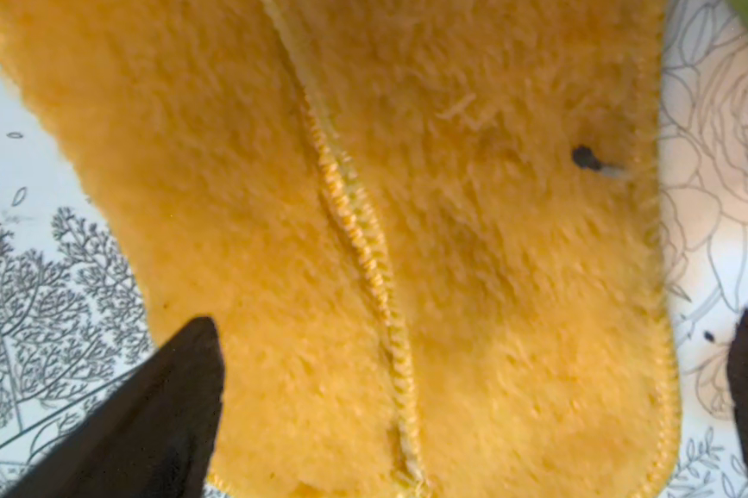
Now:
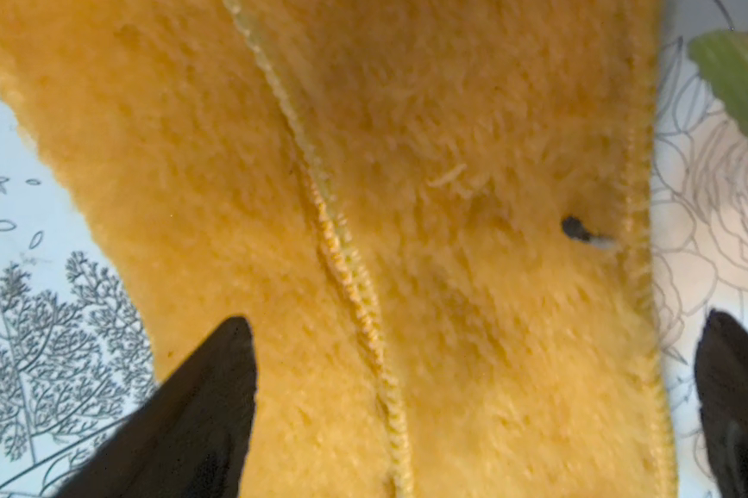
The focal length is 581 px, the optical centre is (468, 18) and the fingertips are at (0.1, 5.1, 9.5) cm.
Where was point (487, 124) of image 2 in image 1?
[496, 53]
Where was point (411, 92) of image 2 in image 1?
[419, 20]
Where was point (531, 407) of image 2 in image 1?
[538, 345]
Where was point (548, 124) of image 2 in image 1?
[558, 52]
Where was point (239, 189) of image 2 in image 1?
[237, 131]
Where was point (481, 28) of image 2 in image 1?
out of view
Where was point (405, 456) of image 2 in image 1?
[410, 400]
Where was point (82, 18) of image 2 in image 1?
out of view
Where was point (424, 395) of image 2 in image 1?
[433, 333]
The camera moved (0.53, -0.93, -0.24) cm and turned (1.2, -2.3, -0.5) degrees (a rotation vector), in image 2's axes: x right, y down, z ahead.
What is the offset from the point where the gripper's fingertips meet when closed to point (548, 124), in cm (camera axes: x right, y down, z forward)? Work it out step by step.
Same point in image 1: (558, 52)
Lens distortion: small, but non-square pixels can throw off triangulation
Depth by eye ≈ 10.3 cm
Right of the camera = (x − centre x) × depth ÷ focal length = (548 − 468) × 10.3 ÷ 581 = 1.4 cm
Down from the camera = (y − centre y) × depth ÷ focal length = (124 − 18) × 10.3 ÷ 581 = 1.9 cm
Offset = (right, down, depth) − fingertips = (1.4, 1.9, 10.3) − (0.1, 5.1, 9.5) = (1.3, -3.2, 0.8) cm
Between the fingers? no
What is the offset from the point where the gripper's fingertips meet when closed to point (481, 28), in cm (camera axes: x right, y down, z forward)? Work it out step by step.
Same point in image 1: out of view, so can't triangulate
Depth by eye ≈ 10.1 cm
Right of the camera = (x − centre x) × depth ÷ focal length = (481 − 468) × 10.1 ÷ 581 = 0.2 cm
Down from the camera = (y − centre y) × depth ÷ focal length = (28 − 18) × 10.1 ÷ 581 = 0.2 cm
Offset = (right, down, depth) − fingertips = (0.2, 0.2, 10.1) − (0.1, 5.1, 9.5) = (0.1, -4.9, 0.6) cm
Between the fingers? no
